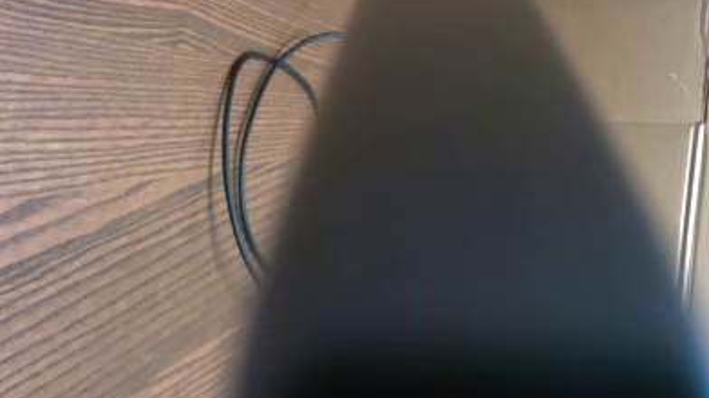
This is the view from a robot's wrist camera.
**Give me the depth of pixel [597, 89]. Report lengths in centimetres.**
91.1 cm

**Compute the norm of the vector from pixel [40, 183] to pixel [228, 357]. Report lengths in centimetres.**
20.7 cm

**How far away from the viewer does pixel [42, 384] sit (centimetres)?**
29.8 cm

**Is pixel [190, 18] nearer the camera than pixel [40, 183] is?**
no

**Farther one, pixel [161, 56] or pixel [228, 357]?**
pixel [228, 357]

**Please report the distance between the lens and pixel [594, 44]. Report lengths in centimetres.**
90.2 cm

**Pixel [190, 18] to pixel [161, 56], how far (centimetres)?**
4.0 cm

